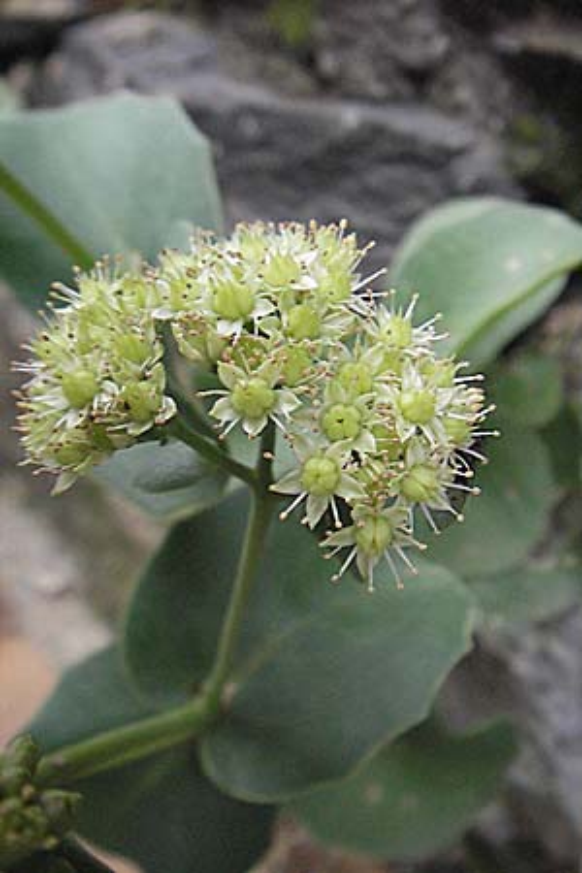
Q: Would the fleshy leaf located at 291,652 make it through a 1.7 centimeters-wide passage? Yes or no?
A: No.
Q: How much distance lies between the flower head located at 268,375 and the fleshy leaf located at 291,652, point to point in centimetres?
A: 5.7
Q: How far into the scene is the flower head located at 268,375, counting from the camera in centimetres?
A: 18.5
